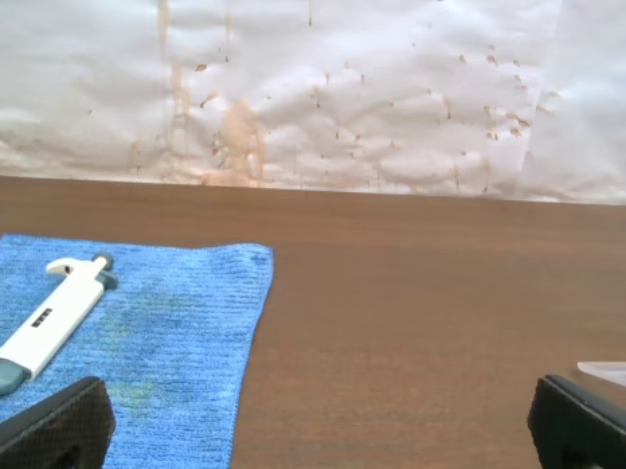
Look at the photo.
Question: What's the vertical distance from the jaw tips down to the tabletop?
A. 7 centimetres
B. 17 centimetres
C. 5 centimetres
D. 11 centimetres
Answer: B

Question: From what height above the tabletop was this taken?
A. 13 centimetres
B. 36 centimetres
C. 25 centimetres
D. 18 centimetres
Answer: C

